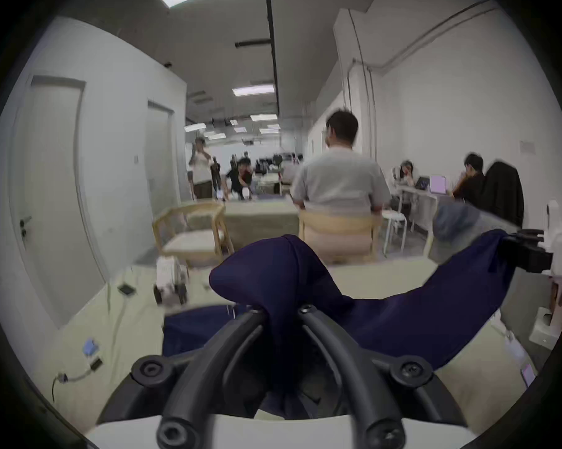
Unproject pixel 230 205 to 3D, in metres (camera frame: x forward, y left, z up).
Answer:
(2.320, 0.680, 0.263)

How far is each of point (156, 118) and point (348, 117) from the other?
9.610 feet

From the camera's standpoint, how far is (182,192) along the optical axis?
3.103m

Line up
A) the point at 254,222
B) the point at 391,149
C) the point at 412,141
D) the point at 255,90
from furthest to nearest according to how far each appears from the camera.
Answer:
the point at 255,90
the point at 391,149
the point at 412,141
the point at 254,222

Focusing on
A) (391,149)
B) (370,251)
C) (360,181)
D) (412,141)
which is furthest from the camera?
(391,149)

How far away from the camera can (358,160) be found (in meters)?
0.913

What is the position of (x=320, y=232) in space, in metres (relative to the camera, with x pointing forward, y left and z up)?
(1.035, -0.237, -0.049)

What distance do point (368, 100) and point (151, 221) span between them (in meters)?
4.464

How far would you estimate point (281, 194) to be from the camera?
4.512 meters

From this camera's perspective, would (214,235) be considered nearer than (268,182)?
Yes

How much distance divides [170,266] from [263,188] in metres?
4.411

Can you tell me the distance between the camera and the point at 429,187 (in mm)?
1601

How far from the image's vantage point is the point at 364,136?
9.758 feet

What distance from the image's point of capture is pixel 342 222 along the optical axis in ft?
3.127

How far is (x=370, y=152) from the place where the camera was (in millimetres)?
3053

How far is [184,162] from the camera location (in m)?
3.088

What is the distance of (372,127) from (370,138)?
238 millimetres

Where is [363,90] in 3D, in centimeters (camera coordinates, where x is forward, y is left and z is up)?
(263.5, -164.8, 273.6)

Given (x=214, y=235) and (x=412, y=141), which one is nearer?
(x=214, y=235)

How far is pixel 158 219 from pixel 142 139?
170.3cm

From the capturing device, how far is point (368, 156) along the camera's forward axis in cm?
307.9

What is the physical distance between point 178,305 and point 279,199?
2.118 m
